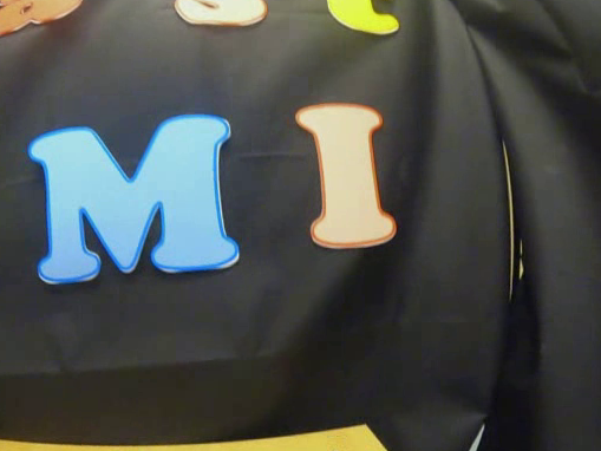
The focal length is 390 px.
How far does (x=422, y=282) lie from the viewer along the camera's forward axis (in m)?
0.69

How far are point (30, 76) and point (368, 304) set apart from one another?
79.8cm

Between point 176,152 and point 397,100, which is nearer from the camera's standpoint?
point 176,152

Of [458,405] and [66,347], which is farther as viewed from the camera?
[458,405]

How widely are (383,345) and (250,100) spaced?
556mm

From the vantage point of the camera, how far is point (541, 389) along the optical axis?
0.56 metres

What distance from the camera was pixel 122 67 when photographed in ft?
1.92

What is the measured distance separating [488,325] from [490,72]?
0.64 metres

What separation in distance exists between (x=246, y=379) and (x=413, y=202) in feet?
1.57

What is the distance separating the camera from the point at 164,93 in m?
0.60

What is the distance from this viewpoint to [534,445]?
526 millimetres

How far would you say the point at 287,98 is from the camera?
664 millimetres

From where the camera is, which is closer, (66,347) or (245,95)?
(66,347)

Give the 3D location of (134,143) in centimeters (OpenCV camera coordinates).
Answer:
(-26.7, -16.7, 58.0)

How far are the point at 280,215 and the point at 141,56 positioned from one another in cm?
42.8

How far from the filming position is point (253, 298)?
612mm

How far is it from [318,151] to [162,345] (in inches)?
18.27

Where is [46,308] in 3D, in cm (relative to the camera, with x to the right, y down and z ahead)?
(-41.8, 14.0, 51.1)

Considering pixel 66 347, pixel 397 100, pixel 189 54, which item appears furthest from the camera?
pixel 397 100

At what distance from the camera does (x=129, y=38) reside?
0.59m

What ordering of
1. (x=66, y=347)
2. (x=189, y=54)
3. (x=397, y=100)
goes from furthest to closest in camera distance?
(x=397, y=100) → (x=189, y=54) → (x=66, y=347)

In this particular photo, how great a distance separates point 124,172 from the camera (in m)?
0.57

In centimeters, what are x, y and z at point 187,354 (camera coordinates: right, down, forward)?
(-18.6, 24.0, 57.1)
